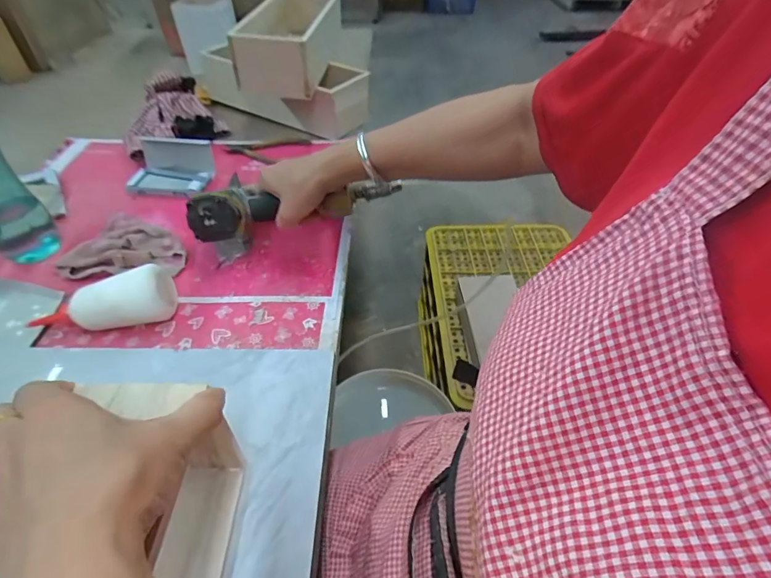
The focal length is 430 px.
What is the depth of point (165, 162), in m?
0.68
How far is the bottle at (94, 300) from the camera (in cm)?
48.5
